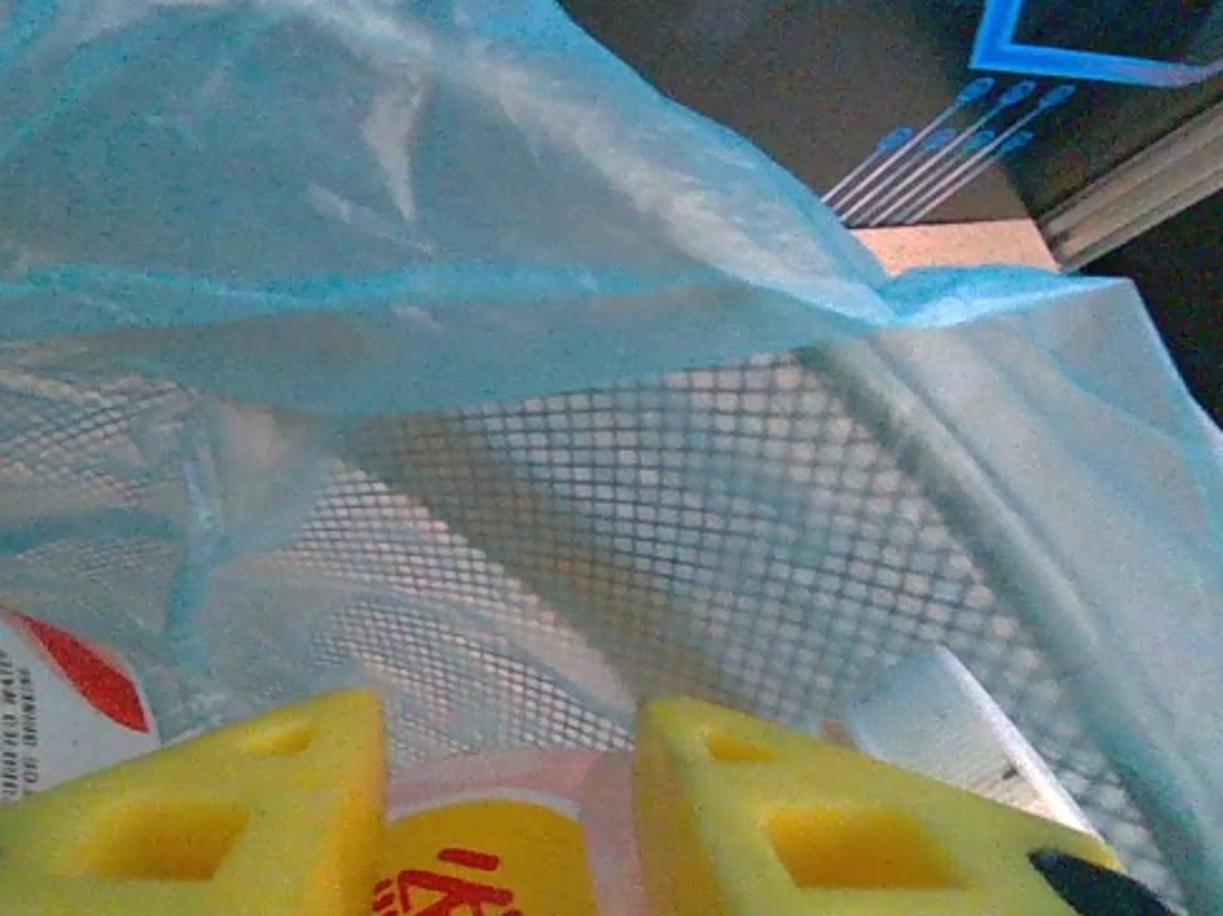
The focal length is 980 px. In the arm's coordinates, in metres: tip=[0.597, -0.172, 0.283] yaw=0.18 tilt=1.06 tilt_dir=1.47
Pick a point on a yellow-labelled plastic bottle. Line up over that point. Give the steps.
Yellow-labelled plastic bottle: pixel (481, 904)
Spot straight below the gripper: (457, 762)
Gap right in the picture ≈ 0.000 m
Gap up in the picture ≈ -0.013 m
Picture right, in the arm's axes = (cos(yaw), sin(yaw)) = (cos(0.18), sin(0.18)) = (0.984, 0.179)
Picture up, in the arm's axes = (-sin(yaw), cos(yaw)) = (-0.179, 0.984)
Move = gap right × picture right + gap up × picture up = 0.000 × (0.984, 0.179) + (-0.013) × (-0.179, 0.984) = (0.002, -0.013) m
New position = tip + move = (0.597, -0.172) + (0.002, -0.013) = (0.599, -0.185) m
Distance to move = √(0.002² + (-0.013)²) = 0.013 m
Lined up before the move (within 0.02 m)? 0.013 < 0.02, so yes
